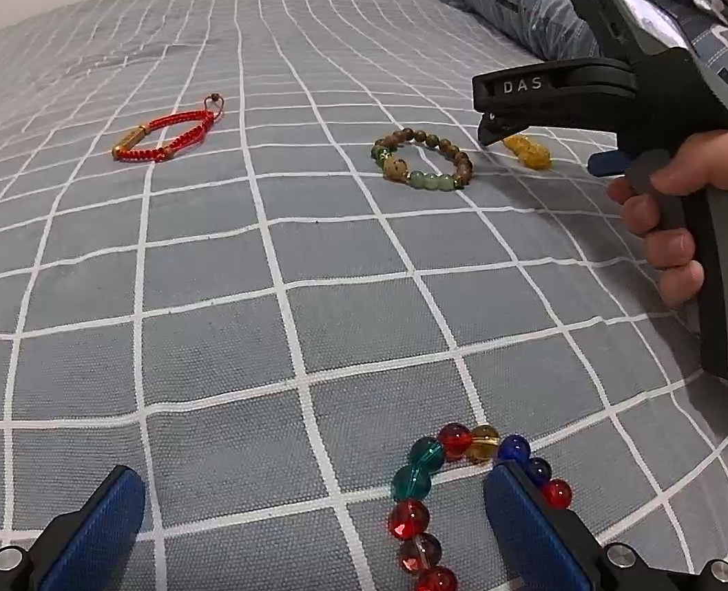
The spot at (469,325) sits 145 millimeters from the camera.
The vector from the spot at (469,325) to the spot at (630,522) has a length of 87 millimeters.
The camera depth at the spot at (60,81) is 396 millimeters.
Out of the spot at (88,48) and the spot at (630,522), the one further from the camera is the spot at (88,48).
The spot at (196,400) is at a depth of 111 millimeters.
